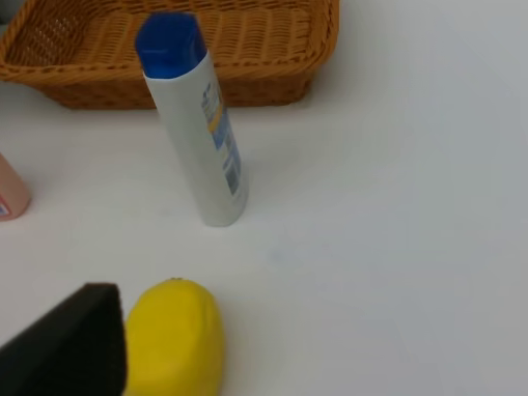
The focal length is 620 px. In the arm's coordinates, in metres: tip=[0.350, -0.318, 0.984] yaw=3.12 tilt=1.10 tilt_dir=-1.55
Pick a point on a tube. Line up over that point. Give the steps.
Tube: pixel (192, 120)
Going straight down, the gripper lands: below the picture
Gap right in the picture ~ -0.097 m
Gap up in the picture ~ 0.213 m
Picture right, in the arm's axes = (cos(yaw), sin(yaw)) = (cos(3.12), sin(3.12)) = (-1.000, 0.022)
Picture up, in the arm's axes = (-sin(yaw), cos(yaw)) = (-0.022, -1.000)
Move = gap right * picture right + gap up * picture up = -0.097 * (-1.000, 0.022) + 0.213 * (-0.022, -1.000) = (0.092, -0.215) m
Goal = tip + move = (0.350, -0.318) + (0.092, -0.215) = (0.442, -0.533) m
Length of the move = sqrt(0.092**2 + (-0.215)**2) = 0.234 m
Lined up before moving (within 0.02 m)? 0.234 >= 0.02, so no
